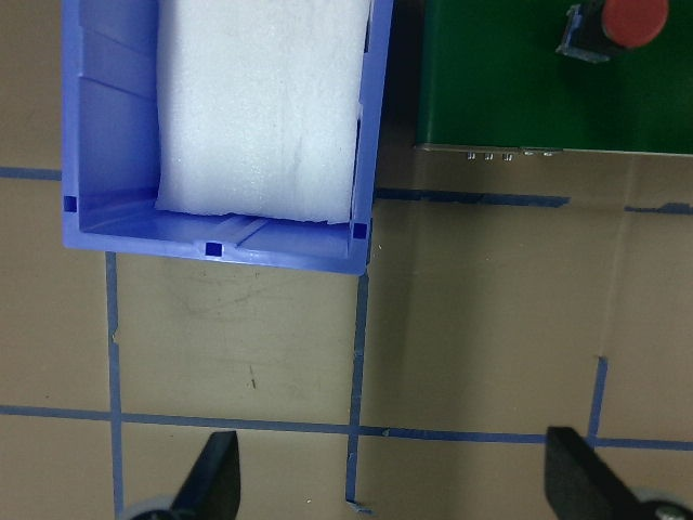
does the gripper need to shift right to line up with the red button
yep
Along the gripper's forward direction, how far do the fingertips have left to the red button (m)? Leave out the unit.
0.163
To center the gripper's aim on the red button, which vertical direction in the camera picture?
up
